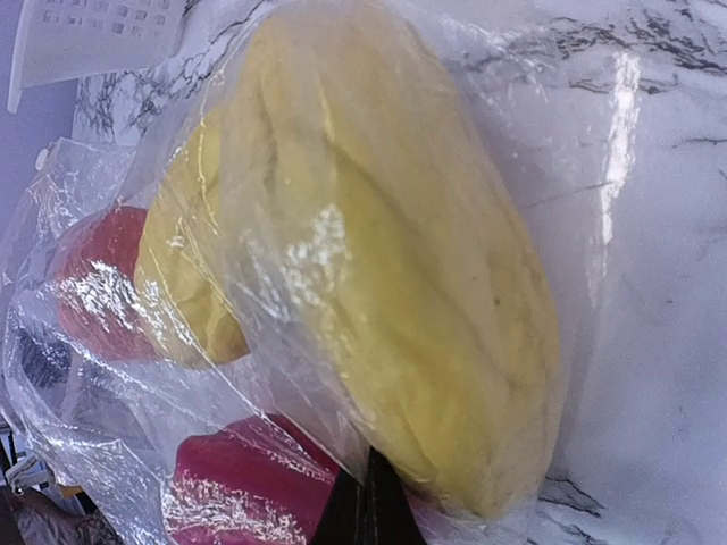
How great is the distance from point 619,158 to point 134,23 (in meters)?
0.254

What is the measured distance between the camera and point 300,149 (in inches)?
2.57

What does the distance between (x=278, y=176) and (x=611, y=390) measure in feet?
0.292

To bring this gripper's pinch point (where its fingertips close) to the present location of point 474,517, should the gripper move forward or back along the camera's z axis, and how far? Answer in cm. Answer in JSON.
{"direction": "back", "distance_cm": 1.8}

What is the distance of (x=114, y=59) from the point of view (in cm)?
18.8

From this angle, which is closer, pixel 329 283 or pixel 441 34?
pixel 329 283

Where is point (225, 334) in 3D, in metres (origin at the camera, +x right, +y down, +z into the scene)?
(-0.040, 0.020, 0.116)

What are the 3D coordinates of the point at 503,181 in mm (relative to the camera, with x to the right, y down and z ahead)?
(38, -22, 93)

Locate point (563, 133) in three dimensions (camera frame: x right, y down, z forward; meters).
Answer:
(0.050, -0.033, 0.081)

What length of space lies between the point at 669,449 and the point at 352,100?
0.107 m

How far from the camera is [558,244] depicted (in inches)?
3.35

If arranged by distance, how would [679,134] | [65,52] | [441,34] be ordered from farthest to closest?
[65,52]
[441,34]
[679,134]

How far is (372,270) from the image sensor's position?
64mm

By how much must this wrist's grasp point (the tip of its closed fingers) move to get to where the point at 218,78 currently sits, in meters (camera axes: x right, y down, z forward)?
(-0.073, -0.152, 0.088)

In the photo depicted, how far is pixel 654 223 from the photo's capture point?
0.226 feet

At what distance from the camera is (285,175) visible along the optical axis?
0.067m

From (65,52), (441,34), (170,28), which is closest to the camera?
(441,34)

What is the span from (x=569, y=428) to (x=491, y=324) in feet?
0.146

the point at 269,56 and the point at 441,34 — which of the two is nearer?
the point at 269,56

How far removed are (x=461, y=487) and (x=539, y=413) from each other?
24 mm

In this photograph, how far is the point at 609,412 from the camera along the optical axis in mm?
78

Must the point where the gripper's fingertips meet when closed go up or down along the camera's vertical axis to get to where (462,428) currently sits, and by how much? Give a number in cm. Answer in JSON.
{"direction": "up", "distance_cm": 2.2}

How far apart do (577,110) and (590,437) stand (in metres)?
0.081

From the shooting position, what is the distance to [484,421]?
0.227 ft

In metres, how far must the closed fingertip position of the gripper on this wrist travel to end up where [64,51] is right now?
0.245

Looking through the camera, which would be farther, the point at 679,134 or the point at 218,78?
the point at 218,78

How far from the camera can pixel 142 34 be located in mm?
189
